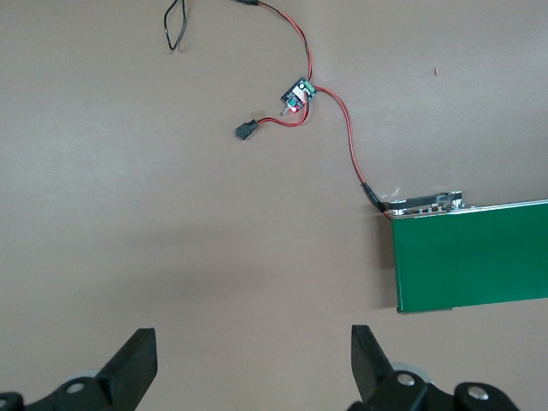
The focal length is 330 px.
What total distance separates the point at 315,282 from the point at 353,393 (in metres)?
0.227

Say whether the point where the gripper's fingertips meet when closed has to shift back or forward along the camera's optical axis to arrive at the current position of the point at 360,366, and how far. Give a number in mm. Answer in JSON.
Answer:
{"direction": "back", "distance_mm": 32}

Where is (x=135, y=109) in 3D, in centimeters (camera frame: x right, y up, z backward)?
(-23.9, 17.0, -56.0)

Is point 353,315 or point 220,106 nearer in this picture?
point 220,106

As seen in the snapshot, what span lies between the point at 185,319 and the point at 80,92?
1.435 feet

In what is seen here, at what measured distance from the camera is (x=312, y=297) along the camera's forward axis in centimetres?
59.2

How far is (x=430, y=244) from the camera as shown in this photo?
0.503 m

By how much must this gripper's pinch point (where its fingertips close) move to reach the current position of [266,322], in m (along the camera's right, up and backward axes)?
(-0.008, -0.143, -0.438)

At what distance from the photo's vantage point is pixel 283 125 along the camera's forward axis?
55.4cm

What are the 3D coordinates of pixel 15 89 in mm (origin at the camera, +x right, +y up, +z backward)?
(-446, 205, -563)

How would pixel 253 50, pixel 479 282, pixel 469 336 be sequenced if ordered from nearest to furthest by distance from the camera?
pixel 479 282, pixel 253 50, pixel 469 336

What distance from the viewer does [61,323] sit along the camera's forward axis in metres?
0.618

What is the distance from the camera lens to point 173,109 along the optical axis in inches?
21.97

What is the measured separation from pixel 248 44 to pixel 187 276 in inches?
16.17

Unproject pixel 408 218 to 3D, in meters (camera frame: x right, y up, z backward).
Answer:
(0.199, -0.014, -0.499)

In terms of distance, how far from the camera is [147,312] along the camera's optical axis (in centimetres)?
60.9

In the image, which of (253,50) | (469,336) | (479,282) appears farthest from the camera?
(469,336)

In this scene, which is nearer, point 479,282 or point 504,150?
point 479,282

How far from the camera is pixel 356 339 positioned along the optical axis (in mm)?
140

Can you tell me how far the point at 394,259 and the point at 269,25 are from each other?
1.397 ft

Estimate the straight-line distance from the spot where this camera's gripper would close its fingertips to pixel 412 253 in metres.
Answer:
0.406

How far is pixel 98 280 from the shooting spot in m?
0.604

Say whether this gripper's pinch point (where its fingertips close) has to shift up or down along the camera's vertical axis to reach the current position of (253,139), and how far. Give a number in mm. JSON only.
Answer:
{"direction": "up", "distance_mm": 180}

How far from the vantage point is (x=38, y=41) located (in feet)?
1.808

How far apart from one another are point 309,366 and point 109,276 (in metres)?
0.402

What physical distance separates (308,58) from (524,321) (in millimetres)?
590
